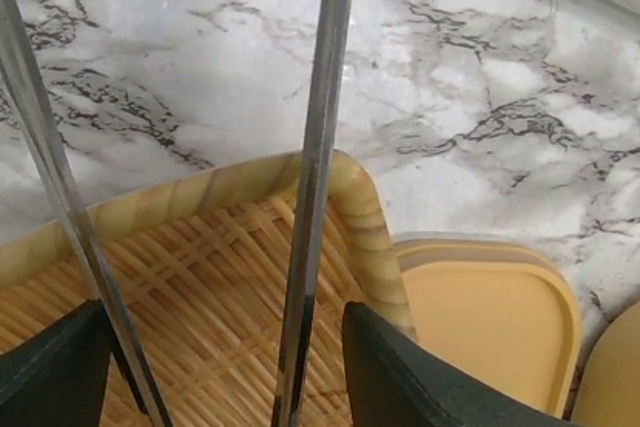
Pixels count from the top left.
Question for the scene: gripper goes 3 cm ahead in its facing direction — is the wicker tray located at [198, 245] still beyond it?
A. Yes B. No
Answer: B
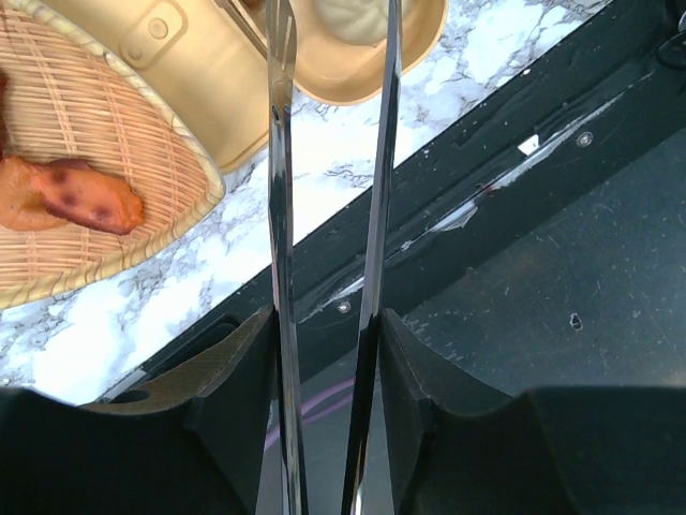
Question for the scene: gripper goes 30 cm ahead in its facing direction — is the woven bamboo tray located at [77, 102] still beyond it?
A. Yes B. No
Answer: B
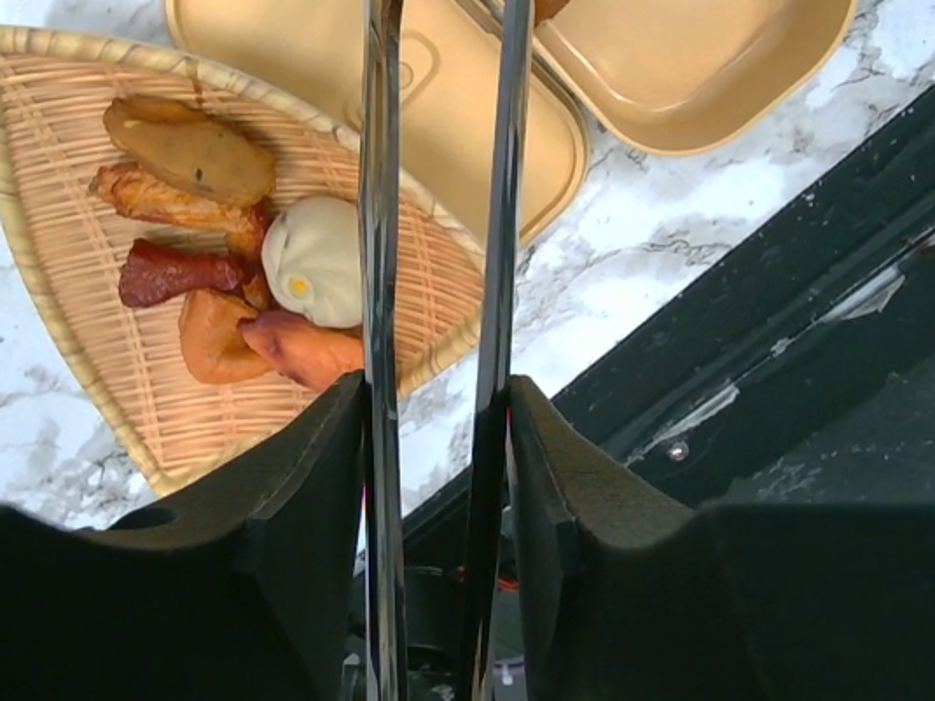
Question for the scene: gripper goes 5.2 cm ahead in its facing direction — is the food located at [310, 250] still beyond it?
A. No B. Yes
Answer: B
